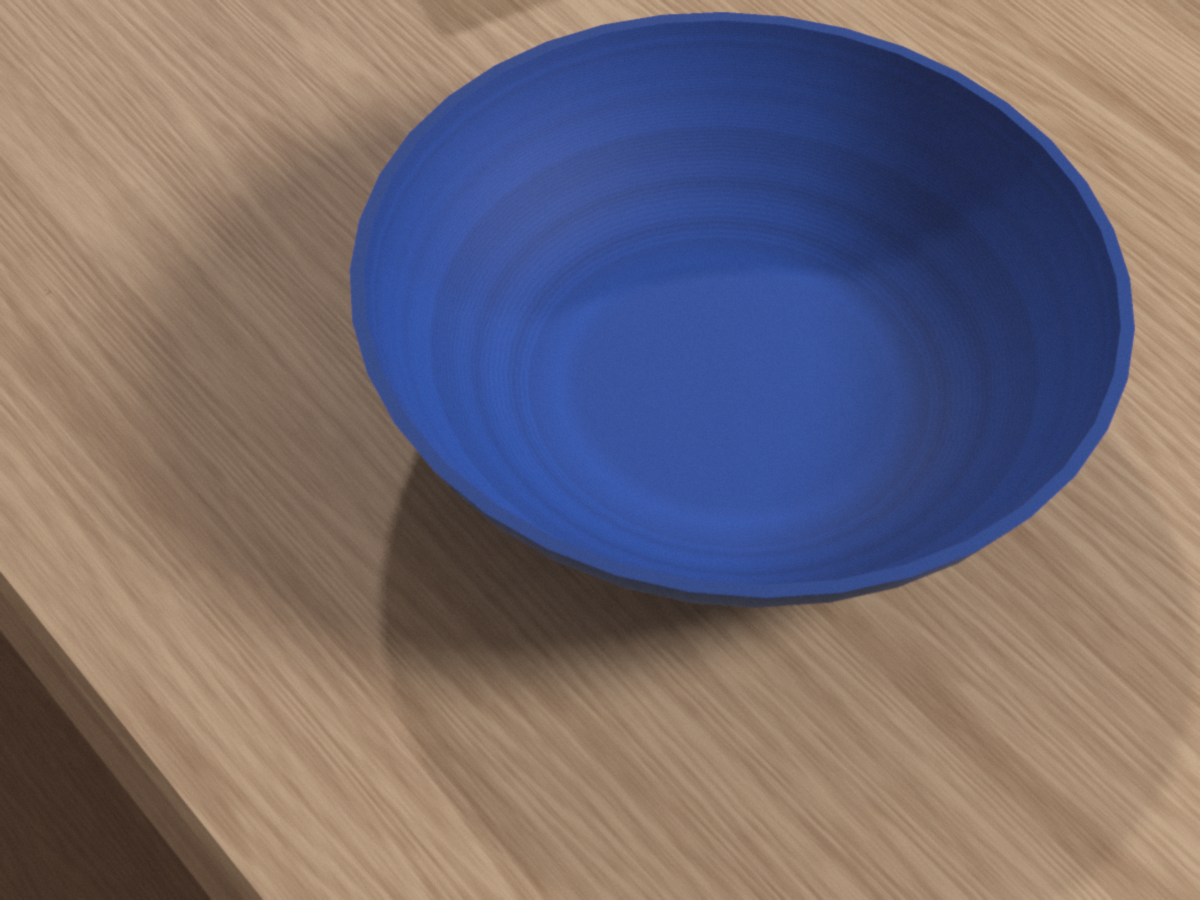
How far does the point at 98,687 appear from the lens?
46.7 cm

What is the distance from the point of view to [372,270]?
0.49m

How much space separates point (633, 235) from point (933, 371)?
0.08 m

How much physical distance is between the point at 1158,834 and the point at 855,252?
158 millimetres

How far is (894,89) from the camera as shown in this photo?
1.756 ft

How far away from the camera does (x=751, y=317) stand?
1.738 feet

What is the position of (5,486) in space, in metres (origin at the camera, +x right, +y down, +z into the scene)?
(-0.129, 0.008, 0.498)

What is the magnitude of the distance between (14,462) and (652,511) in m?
0.14

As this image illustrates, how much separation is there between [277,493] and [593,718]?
8.9 centimetres

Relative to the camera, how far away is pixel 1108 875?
448mm

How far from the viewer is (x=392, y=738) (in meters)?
0.46

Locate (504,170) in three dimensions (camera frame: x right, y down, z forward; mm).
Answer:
(-22, -65, 529)

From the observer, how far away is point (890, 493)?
49.8 cm

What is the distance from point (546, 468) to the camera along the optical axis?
497mm

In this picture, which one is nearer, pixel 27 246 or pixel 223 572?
pixel 223 572

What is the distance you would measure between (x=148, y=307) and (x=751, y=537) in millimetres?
152

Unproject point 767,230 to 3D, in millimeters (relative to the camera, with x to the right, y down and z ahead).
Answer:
(40, -52, 544)

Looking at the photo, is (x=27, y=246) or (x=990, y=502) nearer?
(x=990, y=502)

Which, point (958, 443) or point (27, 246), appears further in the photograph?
point (27, 246)

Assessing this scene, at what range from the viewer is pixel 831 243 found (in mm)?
541

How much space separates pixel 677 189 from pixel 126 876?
78.3 centimetres
